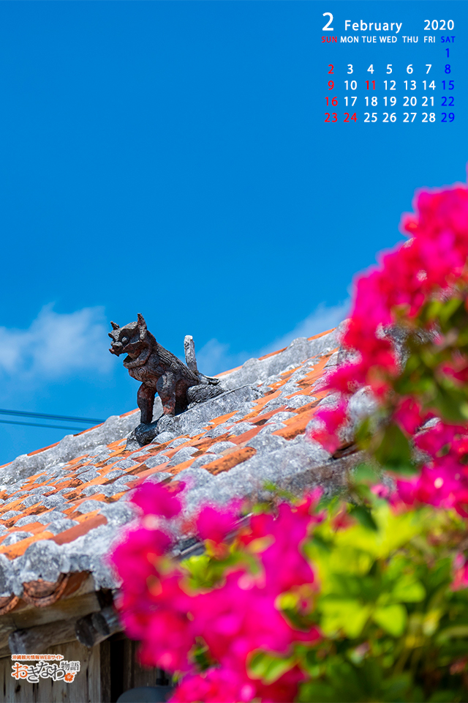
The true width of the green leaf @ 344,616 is 4.4 centimetres.
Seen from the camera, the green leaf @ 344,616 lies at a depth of 79.1 centimetres.
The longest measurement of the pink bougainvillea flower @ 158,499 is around 4.9 centimetres.
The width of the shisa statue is 24.3 centimetres.
